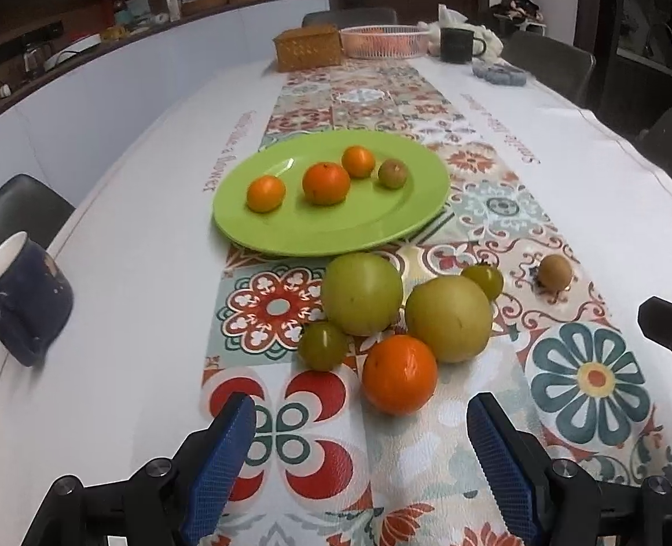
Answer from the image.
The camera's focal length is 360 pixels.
> Kindly provide the distance between the green plate near [272, 235] and the patterned table runner near [487, 213]. Report lengths in centimeters. Digits only.
18.6
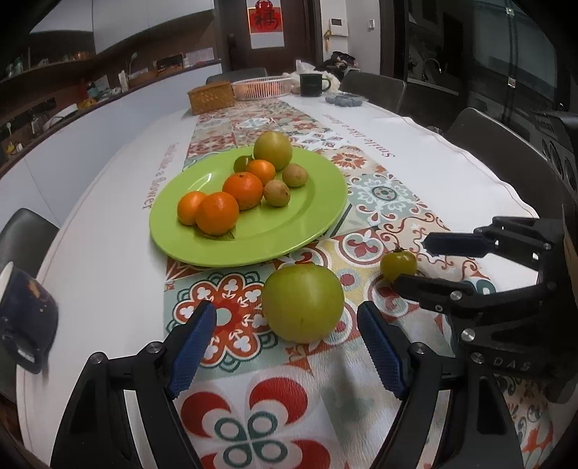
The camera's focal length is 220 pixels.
> Kindly provide the distance between the large round green apple near [302, 302] and the lime-green plastic plate near [311, 213]. Report lengths in centimeters. Digits only.
10.8
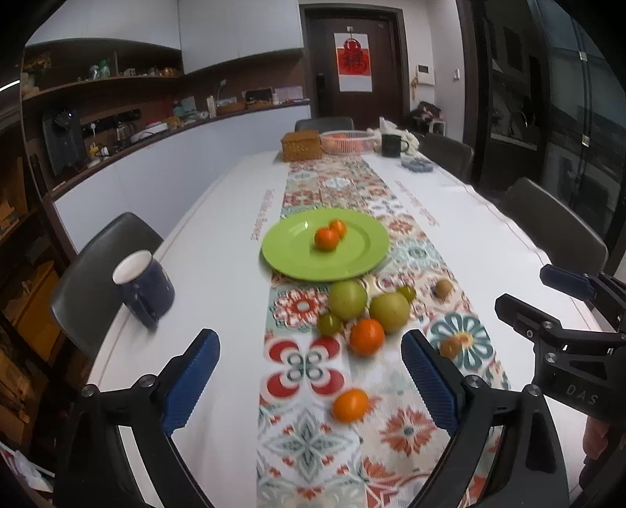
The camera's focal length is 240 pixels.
> Kindly provide the distance between the spot at [480, 242] and the patterned runner near [313, 371]. Report lengths in centimeters. Digits only.
41.0
